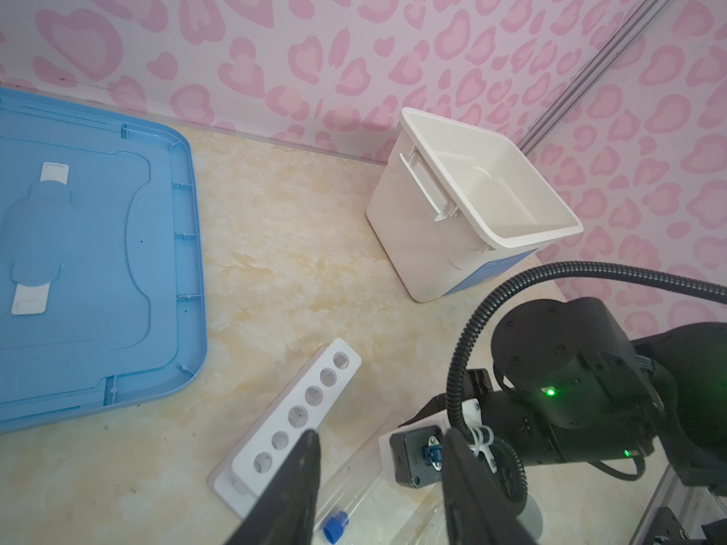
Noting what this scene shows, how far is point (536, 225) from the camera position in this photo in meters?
0.57

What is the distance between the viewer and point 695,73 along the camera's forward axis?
575 mm

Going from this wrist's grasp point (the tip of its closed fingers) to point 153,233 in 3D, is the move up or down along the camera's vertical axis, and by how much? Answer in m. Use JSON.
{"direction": "up", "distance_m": 0.090}

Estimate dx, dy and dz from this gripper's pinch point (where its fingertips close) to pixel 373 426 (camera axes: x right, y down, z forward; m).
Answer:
(0.008, 0.110, 0.246)

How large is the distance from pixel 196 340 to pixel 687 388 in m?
0.38

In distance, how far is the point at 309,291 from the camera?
0.40 meters

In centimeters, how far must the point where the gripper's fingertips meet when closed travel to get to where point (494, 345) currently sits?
14.1

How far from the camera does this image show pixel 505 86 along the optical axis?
2.175ft

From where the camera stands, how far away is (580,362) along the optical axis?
0.17 meters

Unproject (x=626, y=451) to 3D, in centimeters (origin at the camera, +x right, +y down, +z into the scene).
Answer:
(17.3, 11.0, 19.2)

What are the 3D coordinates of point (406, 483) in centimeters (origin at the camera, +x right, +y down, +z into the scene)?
(2.9, 13.2, 20.2)

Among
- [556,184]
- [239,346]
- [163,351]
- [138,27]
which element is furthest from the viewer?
[556,184]

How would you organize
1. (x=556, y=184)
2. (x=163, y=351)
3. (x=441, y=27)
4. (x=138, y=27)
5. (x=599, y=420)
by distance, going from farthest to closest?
(x=556, y=184), (x=441, y=27), (x=138, y=27), (x=163, y=351), (x=599, y=420)

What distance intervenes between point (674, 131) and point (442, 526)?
32.53 inches

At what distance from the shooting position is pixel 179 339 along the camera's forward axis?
299mm

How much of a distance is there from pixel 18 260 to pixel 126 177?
130 mm

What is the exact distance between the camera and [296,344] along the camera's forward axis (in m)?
0.35

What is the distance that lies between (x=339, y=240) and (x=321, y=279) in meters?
0.08

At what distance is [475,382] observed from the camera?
0.947 ft

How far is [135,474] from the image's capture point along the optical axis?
0.24 meters

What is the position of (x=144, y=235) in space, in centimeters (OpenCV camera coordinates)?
(-23.0, -3.6, 33.5)

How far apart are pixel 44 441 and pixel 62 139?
0.980ft

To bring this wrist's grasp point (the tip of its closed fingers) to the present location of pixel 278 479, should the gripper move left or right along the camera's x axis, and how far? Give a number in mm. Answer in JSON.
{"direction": "left", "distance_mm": 24}

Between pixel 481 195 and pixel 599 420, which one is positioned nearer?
pixel 599 420

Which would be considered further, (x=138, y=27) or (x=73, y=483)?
(x=138, y=27)

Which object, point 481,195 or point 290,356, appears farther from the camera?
point 481,195

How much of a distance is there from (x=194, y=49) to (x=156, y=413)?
1.392 ft
